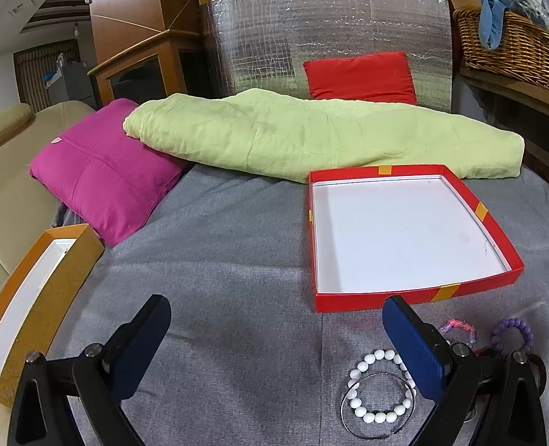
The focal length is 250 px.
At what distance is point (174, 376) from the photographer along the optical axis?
19.3cm

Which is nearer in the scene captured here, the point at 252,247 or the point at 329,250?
the point at 329,250

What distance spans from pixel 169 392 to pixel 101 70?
3.728 feet

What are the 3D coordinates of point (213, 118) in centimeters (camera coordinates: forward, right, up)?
(43.3, -11.5, 19.8)

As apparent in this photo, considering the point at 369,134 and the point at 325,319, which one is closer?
the point at 325,319

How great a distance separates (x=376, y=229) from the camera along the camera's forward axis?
0.31m

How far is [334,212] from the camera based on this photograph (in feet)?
1.18

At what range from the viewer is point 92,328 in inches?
9.69

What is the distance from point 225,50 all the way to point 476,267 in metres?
1.07

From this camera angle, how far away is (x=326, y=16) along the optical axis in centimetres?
69.1

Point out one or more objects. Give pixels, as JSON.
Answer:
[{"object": "white bead bracelet", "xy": [377, 414]}, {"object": "thin wire bangle", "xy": [350, 426]}]

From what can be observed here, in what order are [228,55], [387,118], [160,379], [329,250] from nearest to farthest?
[160,379], [329,250], [387,118], [228,55]

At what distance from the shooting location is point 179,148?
0.44 m

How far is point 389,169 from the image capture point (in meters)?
0.40

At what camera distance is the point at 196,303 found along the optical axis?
266mm

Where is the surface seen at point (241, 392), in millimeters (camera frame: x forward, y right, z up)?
(177, -29, -146)

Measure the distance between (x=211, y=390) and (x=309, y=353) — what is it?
0.315 feet

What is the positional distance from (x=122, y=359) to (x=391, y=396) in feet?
0.65
